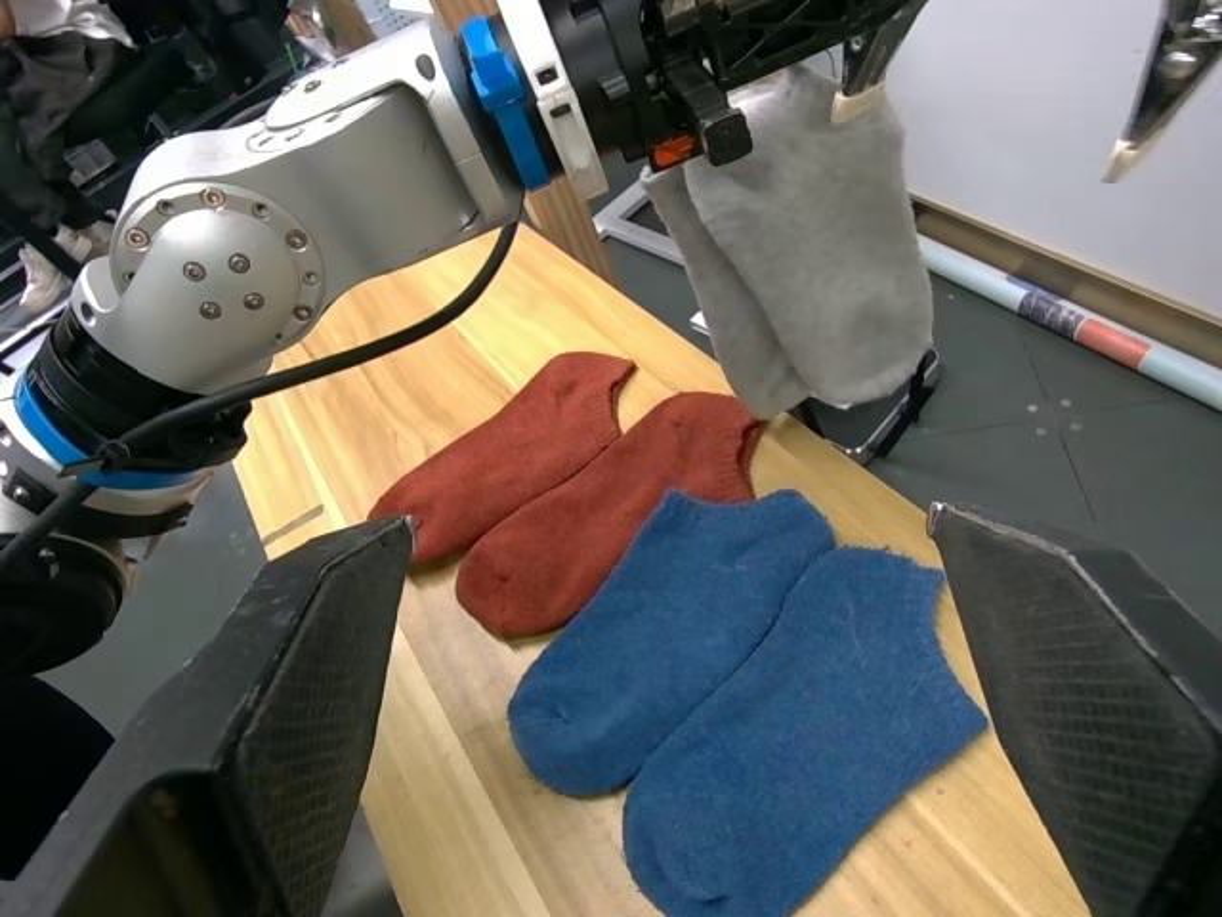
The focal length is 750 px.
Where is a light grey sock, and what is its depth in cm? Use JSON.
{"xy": [808, 218], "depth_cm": 30.5}
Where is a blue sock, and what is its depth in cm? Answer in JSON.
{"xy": [694, 597], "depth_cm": 34.8}
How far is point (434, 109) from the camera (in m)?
0.199
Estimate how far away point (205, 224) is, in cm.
19.9
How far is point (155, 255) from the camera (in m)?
0.201
